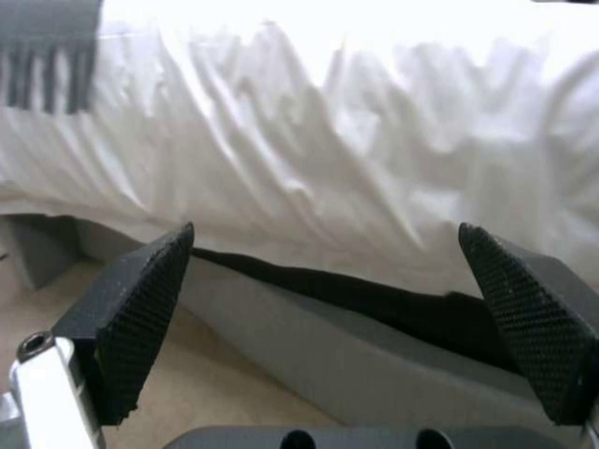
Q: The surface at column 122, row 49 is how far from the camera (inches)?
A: approx. 17 in
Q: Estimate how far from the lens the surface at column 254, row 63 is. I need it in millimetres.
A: approx. 382 mm
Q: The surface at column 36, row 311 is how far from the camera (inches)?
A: approx. 28 in
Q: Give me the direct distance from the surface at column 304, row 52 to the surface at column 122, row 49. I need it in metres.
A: approx. 0.27 m
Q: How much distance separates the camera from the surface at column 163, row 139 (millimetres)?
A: approx. 428 mm
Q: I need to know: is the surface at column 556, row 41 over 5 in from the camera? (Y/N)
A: Y
